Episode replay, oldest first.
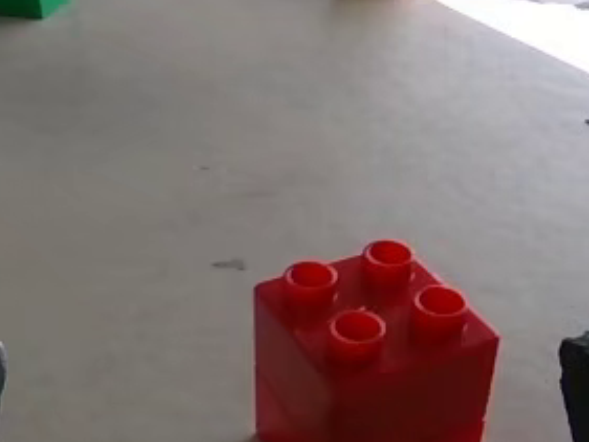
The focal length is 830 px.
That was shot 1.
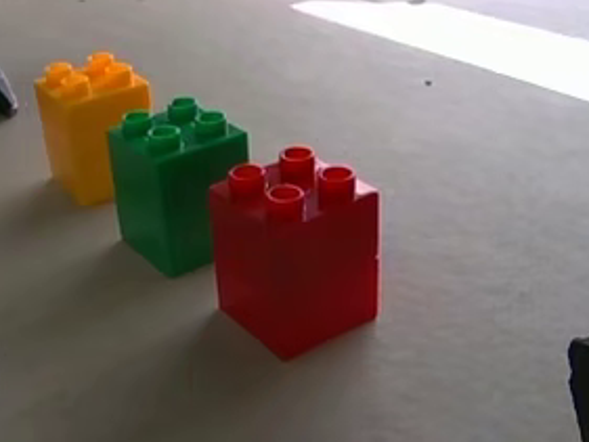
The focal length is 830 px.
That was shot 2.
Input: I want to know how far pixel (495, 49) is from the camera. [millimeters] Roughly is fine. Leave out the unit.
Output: 385
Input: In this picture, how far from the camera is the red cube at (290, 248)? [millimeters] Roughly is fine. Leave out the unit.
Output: 187
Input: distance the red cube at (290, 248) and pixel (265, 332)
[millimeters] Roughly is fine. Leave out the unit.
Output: 28
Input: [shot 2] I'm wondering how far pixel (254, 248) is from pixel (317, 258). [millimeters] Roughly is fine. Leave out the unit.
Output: 15
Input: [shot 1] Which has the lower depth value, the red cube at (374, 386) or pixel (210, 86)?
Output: red cube at (374, 386)
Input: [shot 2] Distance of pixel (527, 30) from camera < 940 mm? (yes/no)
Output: yes
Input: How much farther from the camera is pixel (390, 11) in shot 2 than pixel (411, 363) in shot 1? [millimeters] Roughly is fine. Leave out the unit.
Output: 320
